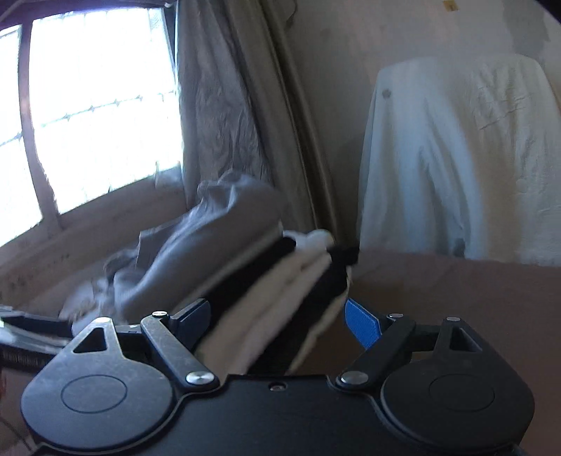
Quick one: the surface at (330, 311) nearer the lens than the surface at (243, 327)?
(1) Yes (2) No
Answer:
2
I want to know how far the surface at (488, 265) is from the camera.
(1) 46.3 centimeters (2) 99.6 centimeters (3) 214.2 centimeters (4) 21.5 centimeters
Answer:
1
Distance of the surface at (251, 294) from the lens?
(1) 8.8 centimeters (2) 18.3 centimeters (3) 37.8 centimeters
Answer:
3
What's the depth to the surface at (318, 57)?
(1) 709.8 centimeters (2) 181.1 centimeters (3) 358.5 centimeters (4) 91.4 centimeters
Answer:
4
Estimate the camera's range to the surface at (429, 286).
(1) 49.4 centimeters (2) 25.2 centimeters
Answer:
1
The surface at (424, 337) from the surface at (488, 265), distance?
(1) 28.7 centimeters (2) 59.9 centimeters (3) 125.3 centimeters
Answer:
2
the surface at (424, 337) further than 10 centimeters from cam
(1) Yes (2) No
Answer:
2
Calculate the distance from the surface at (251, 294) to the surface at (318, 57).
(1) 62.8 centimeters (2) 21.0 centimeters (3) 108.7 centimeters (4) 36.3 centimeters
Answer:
3
